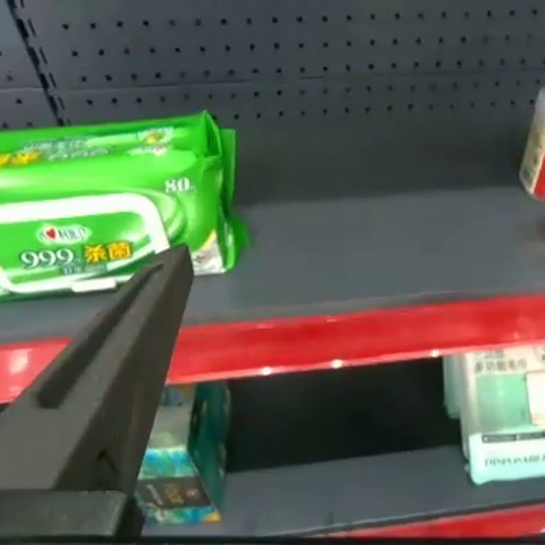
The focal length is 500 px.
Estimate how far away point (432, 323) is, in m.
0.35
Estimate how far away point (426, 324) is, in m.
0.35
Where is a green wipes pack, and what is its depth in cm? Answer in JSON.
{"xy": [43, 206], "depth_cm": 29.5}
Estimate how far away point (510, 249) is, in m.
0.39
